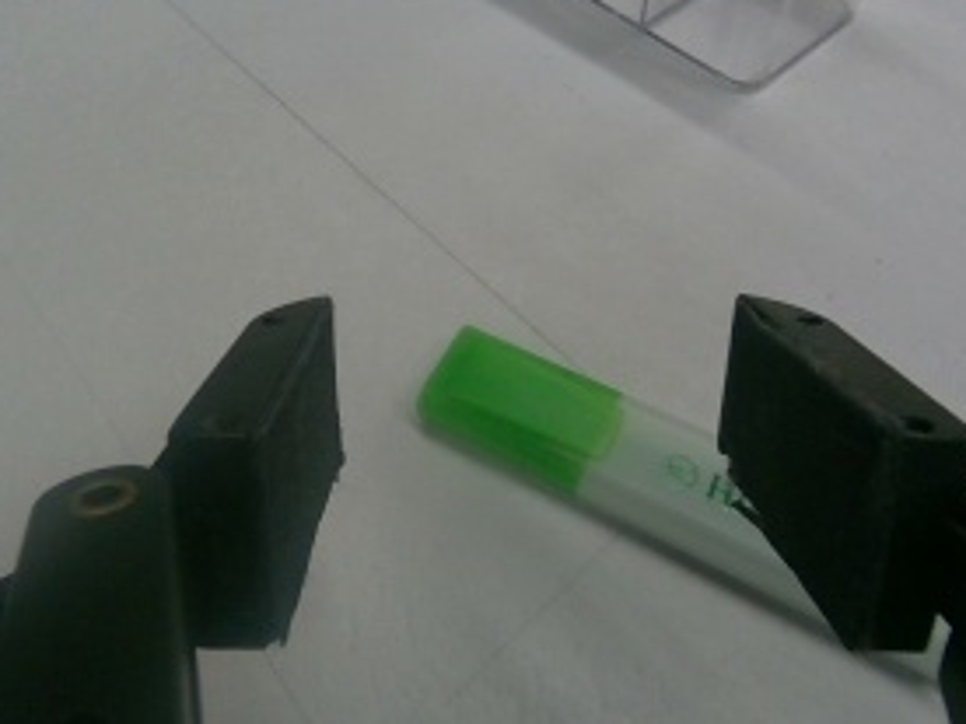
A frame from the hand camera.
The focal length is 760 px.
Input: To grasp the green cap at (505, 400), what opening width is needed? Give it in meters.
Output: 0.023 meters
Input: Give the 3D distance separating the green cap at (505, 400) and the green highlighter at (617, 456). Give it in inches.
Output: 1.0 inches
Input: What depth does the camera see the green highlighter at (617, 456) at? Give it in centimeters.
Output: 15.5 centimeters
